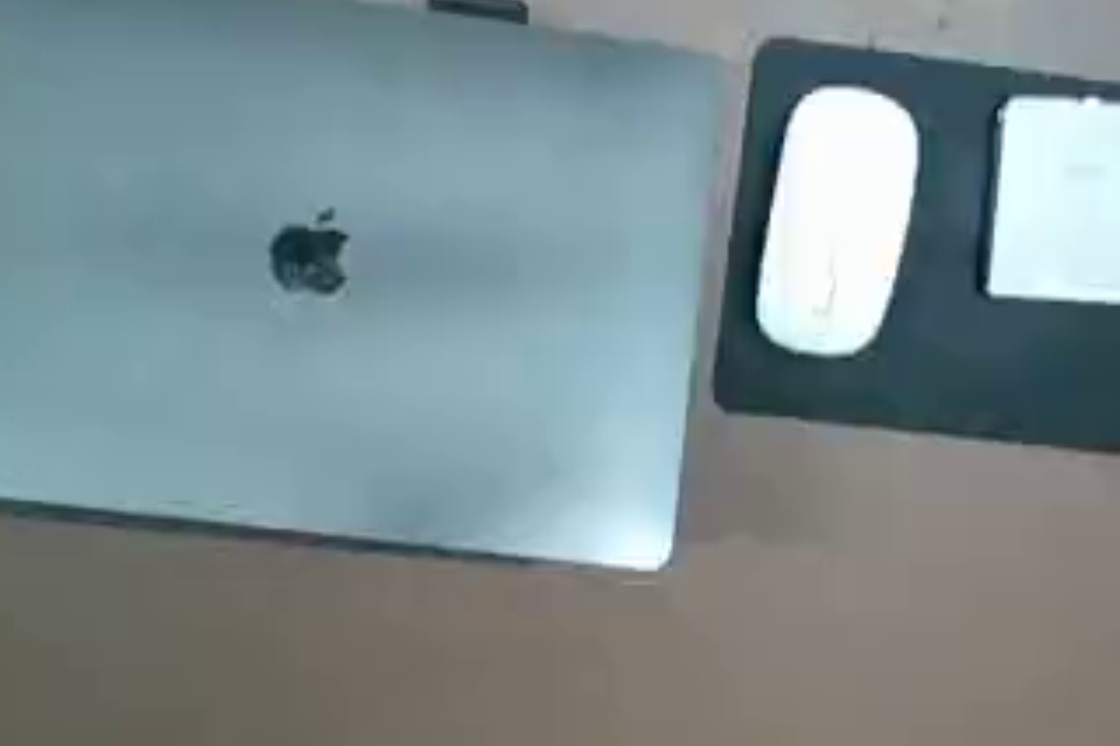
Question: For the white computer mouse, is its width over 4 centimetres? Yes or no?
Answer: yes

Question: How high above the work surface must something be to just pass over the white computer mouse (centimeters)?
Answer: Its top is 2.4 centimetres up.

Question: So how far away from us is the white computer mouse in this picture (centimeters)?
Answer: Depth: 56.1 centimetres.

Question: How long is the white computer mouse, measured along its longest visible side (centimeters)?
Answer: About 11.4 centimetres, I think.

